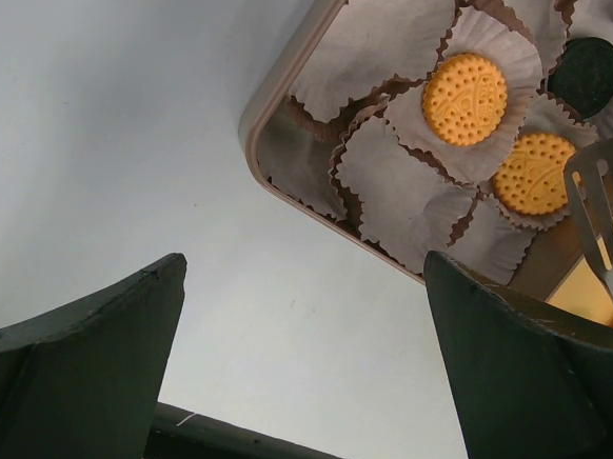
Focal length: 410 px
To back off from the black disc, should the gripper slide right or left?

Left.

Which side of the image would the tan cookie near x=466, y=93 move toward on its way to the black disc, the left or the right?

Right.

